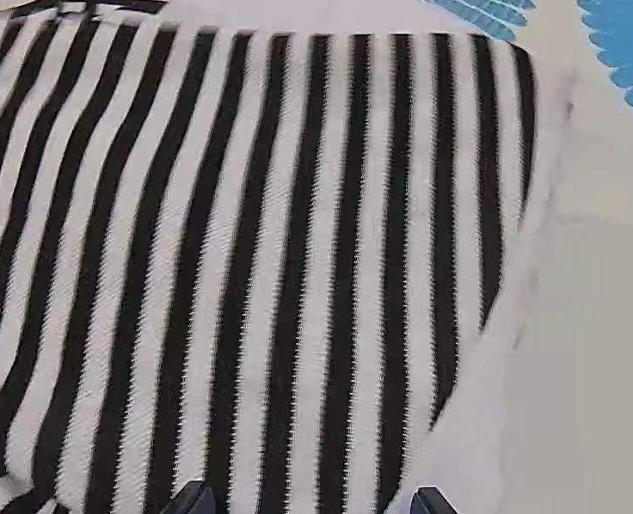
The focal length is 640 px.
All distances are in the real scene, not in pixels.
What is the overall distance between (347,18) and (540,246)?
0.130 meters

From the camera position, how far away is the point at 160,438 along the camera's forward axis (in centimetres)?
17.6

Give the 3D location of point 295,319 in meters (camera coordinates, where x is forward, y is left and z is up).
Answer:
(0.199, 0.007, -0.019)

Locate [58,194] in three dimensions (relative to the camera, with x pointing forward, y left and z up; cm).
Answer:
(21.5, 9.1, 2.4)

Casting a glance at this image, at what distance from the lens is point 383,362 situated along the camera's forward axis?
19.3 centimetres

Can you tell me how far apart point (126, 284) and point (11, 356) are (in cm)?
4.4

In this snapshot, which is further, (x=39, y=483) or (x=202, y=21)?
(x=202, y=21)

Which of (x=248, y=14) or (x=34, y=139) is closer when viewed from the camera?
(x=34, y=139)

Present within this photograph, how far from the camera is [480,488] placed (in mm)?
169

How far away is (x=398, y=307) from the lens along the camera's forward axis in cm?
20.2

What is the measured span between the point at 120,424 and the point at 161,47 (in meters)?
0.153

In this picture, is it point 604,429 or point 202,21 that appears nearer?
point 604,429

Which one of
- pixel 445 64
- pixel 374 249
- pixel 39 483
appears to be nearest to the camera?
pixel 39 483

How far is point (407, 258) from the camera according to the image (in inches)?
8.34

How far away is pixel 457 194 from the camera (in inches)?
8.87

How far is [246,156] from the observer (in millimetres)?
228

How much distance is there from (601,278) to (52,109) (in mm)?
213

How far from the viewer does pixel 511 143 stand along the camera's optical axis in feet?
0.783

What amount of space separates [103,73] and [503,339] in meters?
0.180

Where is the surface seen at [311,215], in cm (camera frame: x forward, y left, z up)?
(21.8, 0.2, 1.4)

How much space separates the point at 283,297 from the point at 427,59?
4.82 inches

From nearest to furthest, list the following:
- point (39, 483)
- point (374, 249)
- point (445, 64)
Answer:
point (39, 483), point (374, 249), point (445, 64)

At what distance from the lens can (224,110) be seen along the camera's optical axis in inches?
9.34
